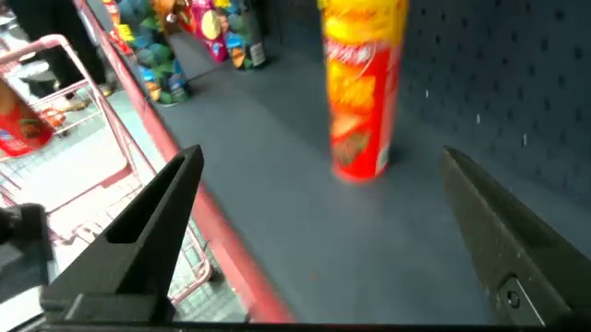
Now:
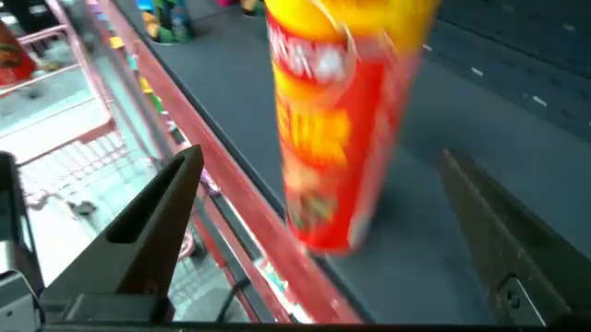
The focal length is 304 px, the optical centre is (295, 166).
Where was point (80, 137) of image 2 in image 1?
[102, 183]
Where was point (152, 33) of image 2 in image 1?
[155, 97]
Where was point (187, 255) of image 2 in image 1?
[206, 281]
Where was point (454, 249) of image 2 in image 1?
[400, 292]
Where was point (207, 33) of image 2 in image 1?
[204, 90]
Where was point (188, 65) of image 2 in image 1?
[186, 124]
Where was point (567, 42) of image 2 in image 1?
[502, 96]
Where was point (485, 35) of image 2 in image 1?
[439, 86]
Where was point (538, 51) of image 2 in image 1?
[482, 102]
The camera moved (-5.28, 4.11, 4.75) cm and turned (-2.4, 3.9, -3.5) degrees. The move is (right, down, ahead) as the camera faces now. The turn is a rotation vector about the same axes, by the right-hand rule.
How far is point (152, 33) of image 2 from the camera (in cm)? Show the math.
Match in image 1: (155, 97)
Lens distortion: small
Corrected for the turn = (155, 97) rotated by (2.4, -3.9, 3.5) degrees = (132, 71)
Shift in y = 71 - 33 = 38 px
Pixels from centre = 71 - 166 = -95 px
Depth = (focal length × move down - pixels from centre × move ahead) / shift = (304 × 4.11 - (-95) × 4.75) / 38 = (1249.44 - (-451.25)) / 38 = 1700.69 / 38 = 44.8 cm
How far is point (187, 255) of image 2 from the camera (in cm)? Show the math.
Match in image 1: (206, 281)
Lens distortion: small
Corrected for the turn = (206, 281) rotated by (2.4, -3.9, 3.5) degrees = (178, 263)
Shift in x = 178 - 187 = -9 px, too small to triangulate
Estimated depth ≈ 116.7 cm
